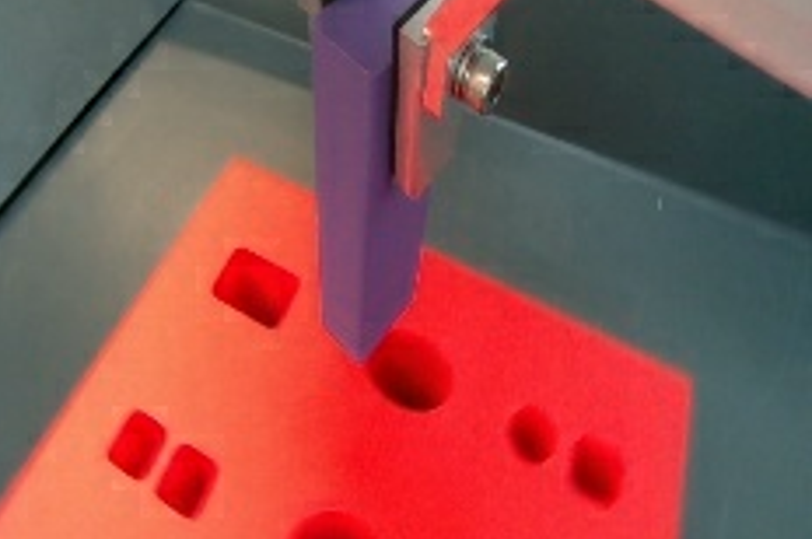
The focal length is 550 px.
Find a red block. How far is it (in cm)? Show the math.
Location: (502, 477)
Edge pixels: (54, 425), (687, 425)
Span in pixels = 687 - 54 = 633 px
Physical span: about 25.3 cm
Depth = focal length * physical span / span in pixels = 550 * 25.3 / 633 = 22.0 cm
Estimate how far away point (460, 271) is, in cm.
25.1
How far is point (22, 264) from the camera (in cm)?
31.6
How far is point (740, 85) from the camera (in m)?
0.297
